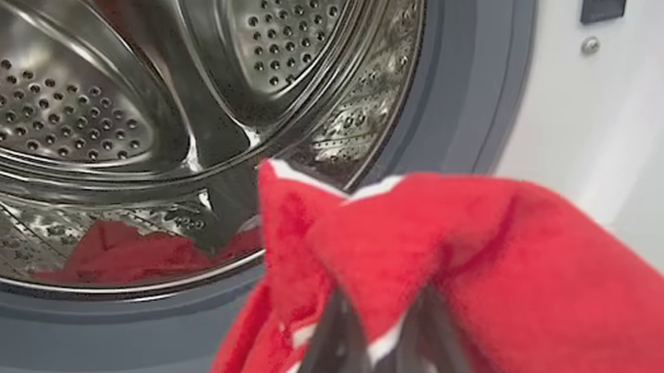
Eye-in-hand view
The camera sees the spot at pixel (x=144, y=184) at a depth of 680 mm.
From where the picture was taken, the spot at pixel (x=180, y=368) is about 328 mm away.
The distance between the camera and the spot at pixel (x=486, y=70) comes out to 290 mm.
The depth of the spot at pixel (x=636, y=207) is 336 mm.
